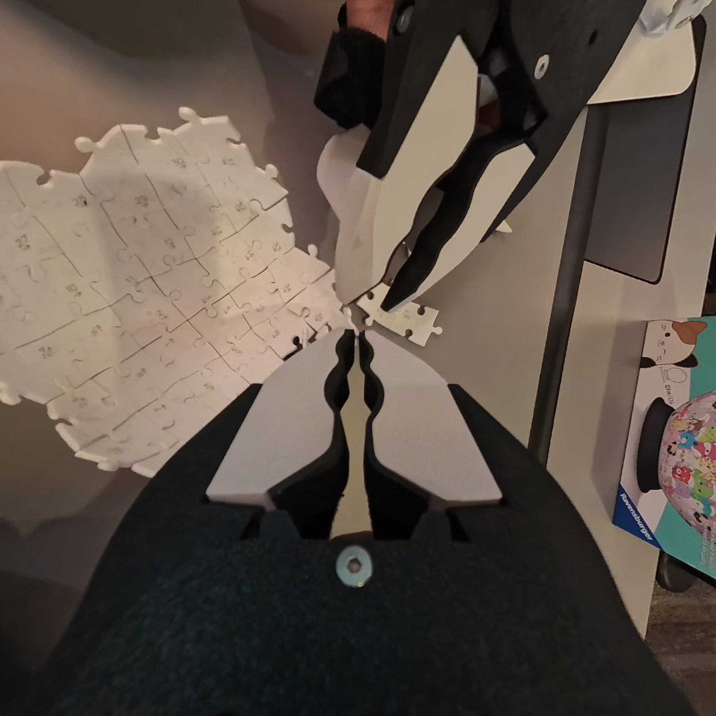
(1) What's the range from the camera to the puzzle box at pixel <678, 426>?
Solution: 24.5 centimeters
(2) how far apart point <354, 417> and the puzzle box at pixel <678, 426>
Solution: 26.7 centimeters
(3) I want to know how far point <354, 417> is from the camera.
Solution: 21.1 centimeters
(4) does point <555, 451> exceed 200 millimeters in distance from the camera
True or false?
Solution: true
